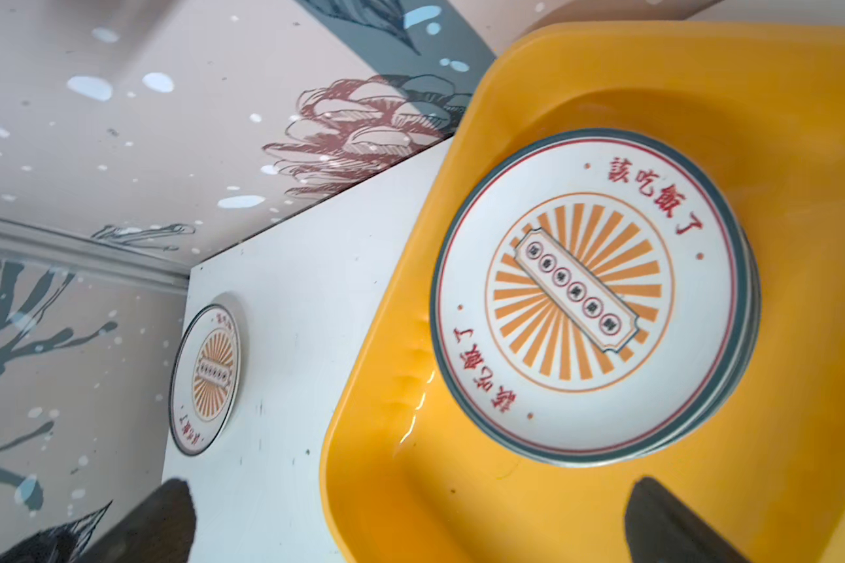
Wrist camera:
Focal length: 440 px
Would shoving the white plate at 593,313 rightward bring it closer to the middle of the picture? no
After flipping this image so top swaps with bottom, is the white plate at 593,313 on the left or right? right
